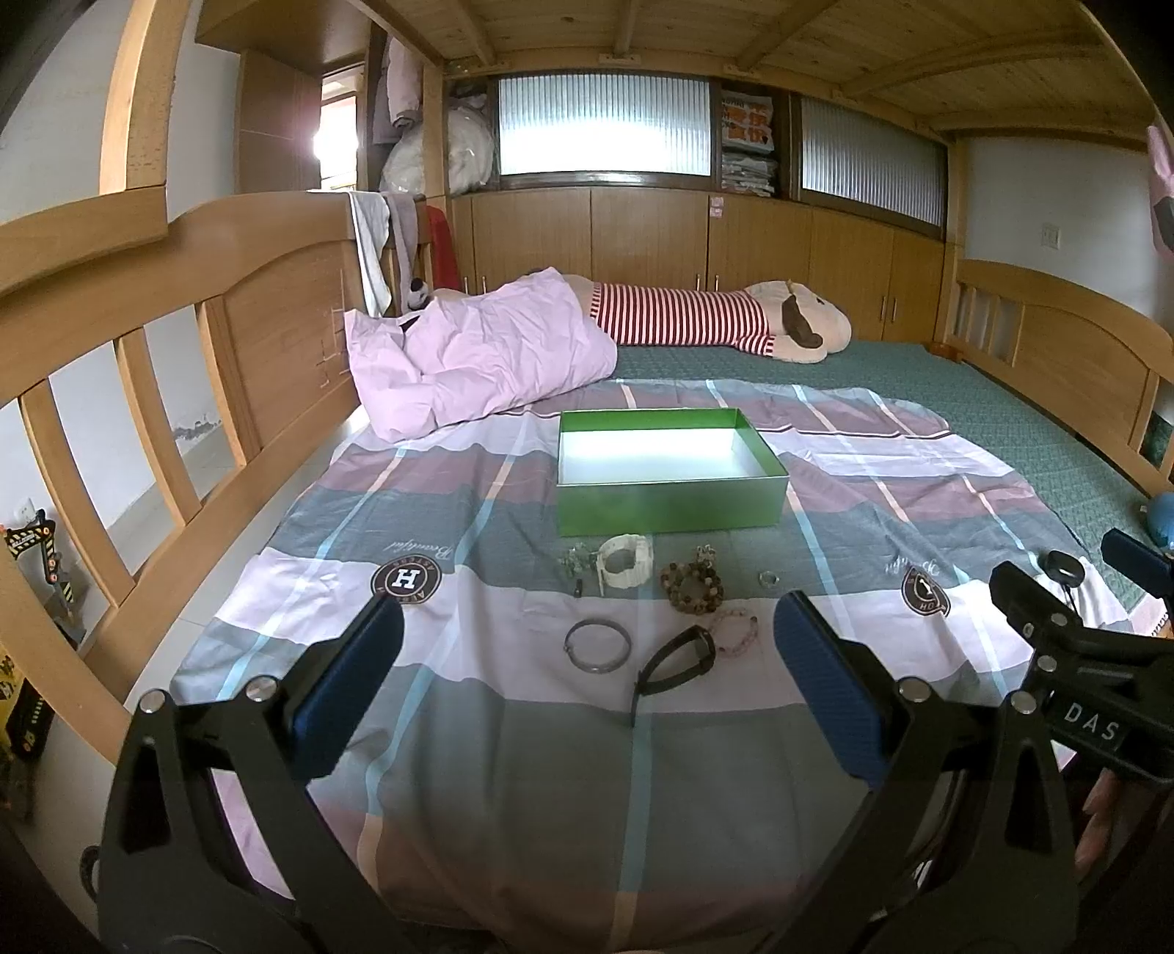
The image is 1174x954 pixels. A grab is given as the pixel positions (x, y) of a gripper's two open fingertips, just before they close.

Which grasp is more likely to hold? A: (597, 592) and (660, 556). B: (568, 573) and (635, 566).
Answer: A

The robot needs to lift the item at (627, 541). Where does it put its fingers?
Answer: [[588, 561], [657, 565]]

